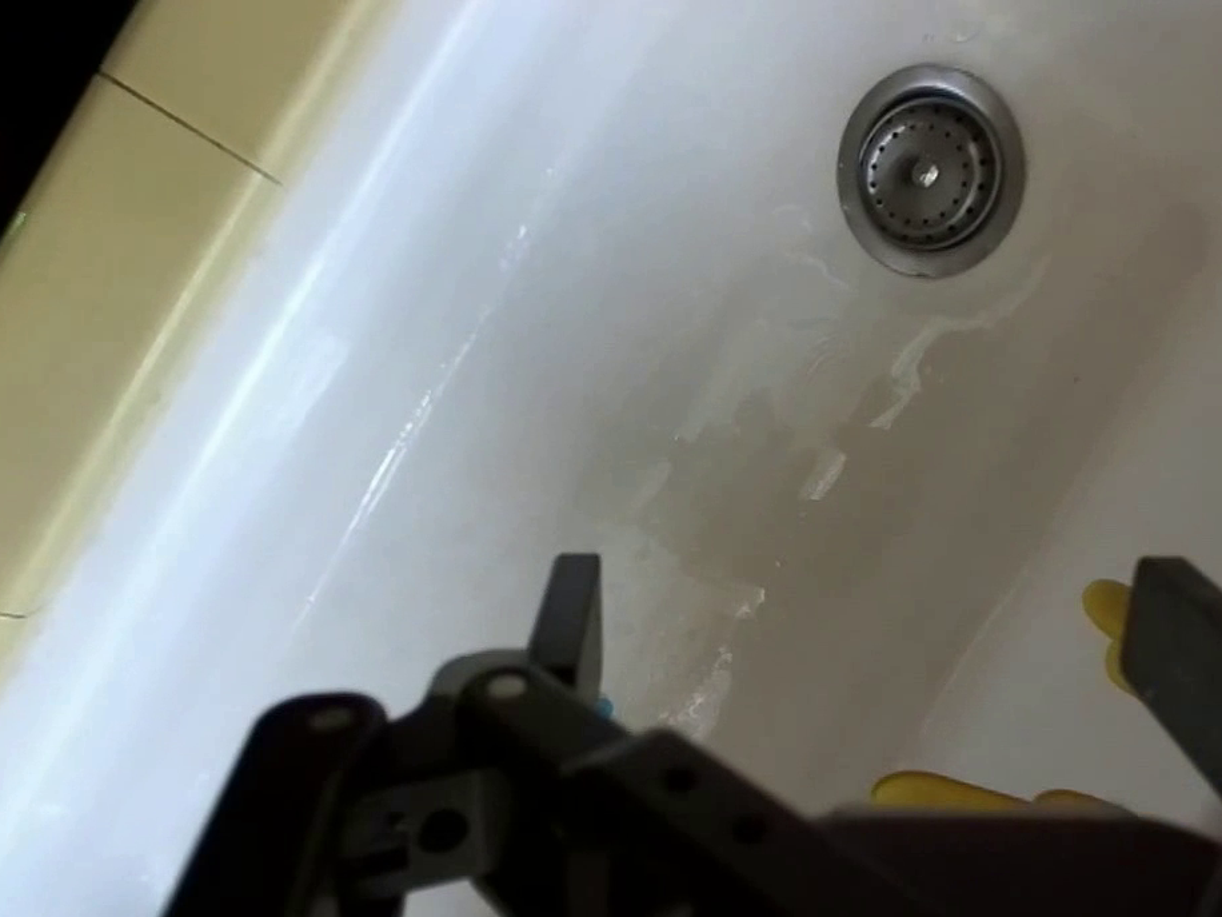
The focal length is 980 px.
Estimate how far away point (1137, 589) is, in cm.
15.6
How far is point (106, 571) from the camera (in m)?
0.324
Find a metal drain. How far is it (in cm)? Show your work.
Pixel: (931, 148)
Edges: (931, 66), (931, 276)
Span in the image = 276 - 66 = 210 px
Physical span ≈ 11.2 cm
Depth = focal length * physical span / span in the image = 980 * 11.2 / 210 = 52.3 cm
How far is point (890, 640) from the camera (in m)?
0.576
